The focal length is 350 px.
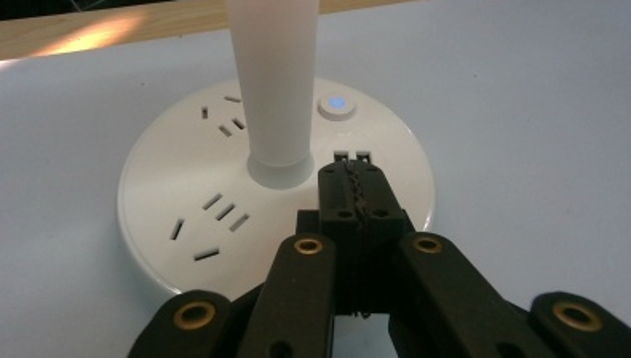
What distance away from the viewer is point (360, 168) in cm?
10.4

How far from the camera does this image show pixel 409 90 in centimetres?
20.9

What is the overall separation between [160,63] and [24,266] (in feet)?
0.444

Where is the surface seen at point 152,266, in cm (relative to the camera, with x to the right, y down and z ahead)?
(-4.9, 2.6, 10.3)

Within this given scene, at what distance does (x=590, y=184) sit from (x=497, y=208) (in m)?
0.055

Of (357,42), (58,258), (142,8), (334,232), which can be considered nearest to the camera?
(334,232)

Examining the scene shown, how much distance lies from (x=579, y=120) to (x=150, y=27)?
308 mm

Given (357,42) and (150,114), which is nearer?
(150,114)

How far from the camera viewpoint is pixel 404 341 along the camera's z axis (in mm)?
72

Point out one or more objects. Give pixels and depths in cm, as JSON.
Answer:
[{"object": "white stem", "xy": [272, 72], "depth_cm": 8.9}, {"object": "small lit blue button", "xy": [337, 104], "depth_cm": 14.8}]

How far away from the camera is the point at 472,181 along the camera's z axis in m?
0.167

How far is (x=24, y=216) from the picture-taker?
14.5 centimetres

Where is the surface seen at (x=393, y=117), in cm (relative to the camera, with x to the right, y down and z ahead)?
(3.4, -2.6, 14.9)

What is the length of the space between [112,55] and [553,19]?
1.075 ft

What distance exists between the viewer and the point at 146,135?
0.452 feet

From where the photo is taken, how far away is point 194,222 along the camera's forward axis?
4.43 inches

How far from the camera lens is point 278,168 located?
0.387 feet

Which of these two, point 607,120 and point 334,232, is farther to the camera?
point 607,120
